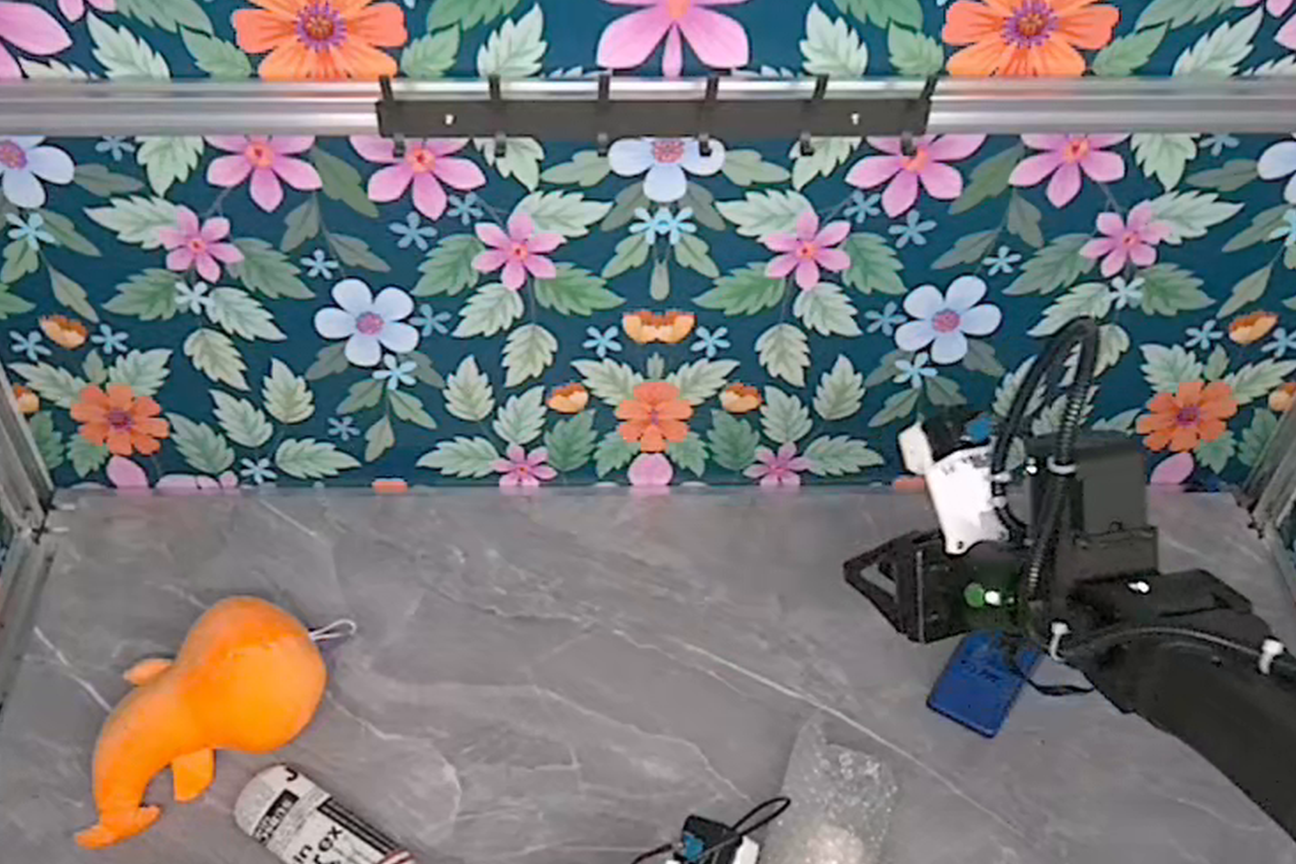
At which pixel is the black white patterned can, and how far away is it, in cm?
(307, 829), 96.7 cm
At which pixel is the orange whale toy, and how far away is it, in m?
(252, 680), 1.012 m
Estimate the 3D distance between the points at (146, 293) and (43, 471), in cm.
25.3
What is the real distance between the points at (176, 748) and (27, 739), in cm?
14.8
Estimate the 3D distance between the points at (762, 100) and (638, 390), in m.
0.301
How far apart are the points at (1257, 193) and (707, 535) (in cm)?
52.6
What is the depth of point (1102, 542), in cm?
72.7
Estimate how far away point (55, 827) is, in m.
1.009
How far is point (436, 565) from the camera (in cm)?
117.3
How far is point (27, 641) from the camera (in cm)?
114.8
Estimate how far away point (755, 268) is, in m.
1.083
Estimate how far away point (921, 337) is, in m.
1.137
